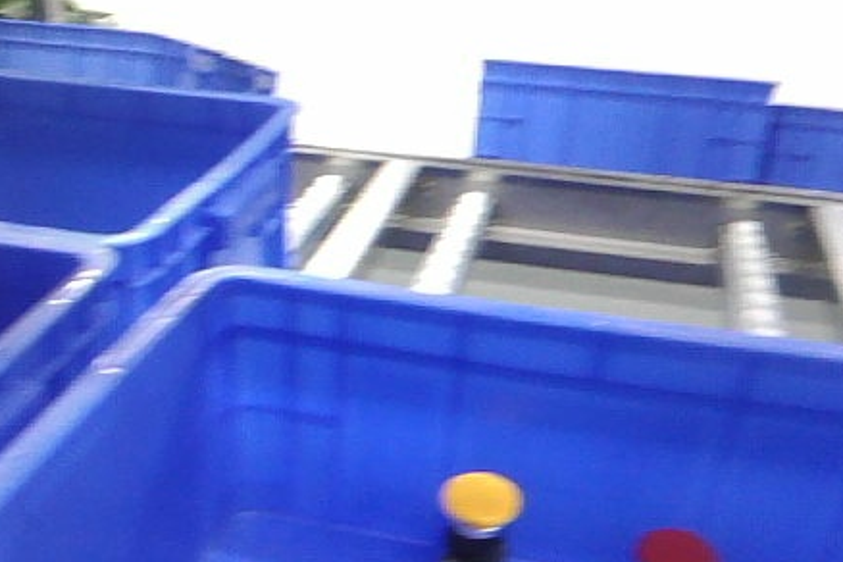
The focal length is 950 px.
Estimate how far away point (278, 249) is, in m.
0.812
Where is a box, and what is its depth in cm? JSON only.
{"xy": [559, 333], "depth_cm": 47.4}
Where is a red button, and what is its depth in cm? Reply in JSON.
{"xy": [674, 561], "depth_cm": 45.4}
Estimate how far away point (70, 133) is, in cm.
85.6
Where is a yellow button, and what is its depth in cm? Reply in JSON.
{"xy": [484, 501], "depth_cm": 48.5}
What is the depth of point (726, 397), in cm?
47.1
